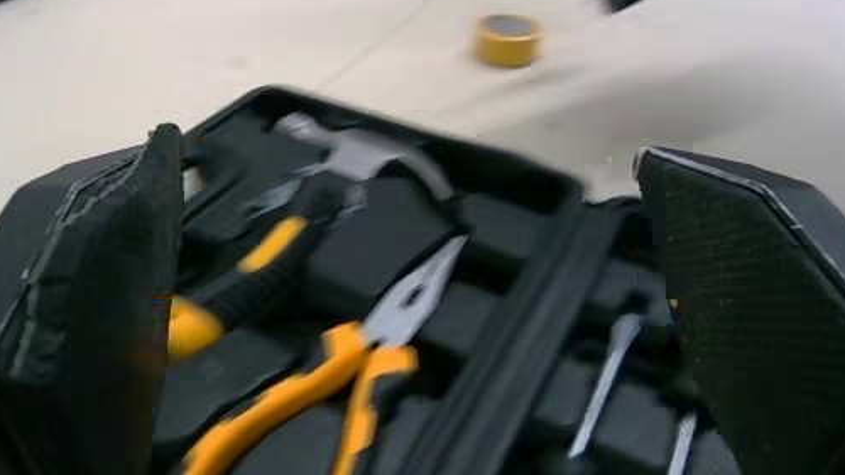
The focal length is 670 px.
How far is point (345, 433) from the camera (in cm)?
21.2
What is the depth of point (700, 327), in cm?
8.2
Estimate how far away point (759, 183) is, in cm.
7.2
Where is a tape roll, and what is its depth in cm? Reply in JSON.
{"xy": [506, 39], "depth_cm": 47.4}
